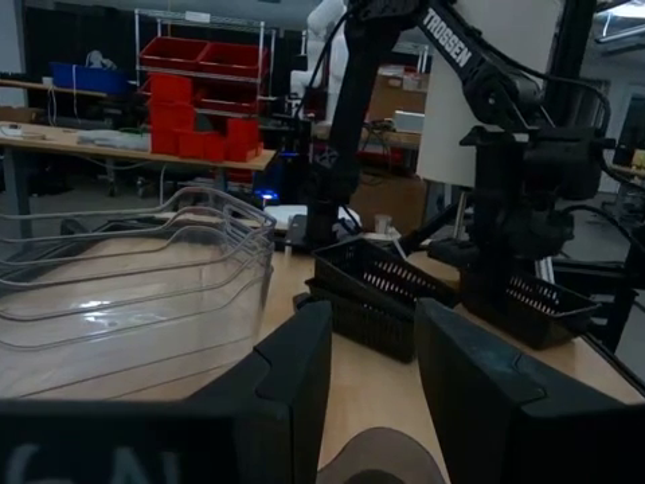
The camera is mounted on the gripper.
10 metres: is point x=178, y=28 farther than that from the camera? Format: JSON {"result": false}
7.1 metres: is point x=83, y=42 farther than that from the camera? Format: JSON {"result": false}
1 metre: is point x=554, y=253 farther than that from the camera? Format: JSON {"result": false}
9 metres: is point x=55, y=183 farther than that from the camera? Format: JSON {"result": false}
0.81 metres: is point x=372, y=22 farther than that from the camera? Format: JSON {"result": false}
